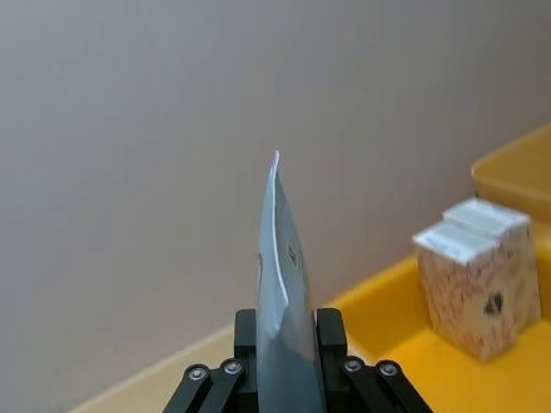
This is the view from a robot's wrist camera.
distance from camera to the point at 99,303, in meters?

0.373 meters.

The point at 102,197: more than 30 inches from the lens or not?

Nope.

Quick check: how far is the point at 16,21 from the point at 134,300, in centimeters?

It comes to 21.0 centimeters.

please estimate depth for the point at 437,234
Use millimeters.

Its depth is about 395 millimeters.

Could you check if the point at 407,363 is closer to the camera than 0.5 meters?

Yep.

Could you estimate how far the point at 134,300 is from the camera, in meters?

Maybe 0.382 meters.

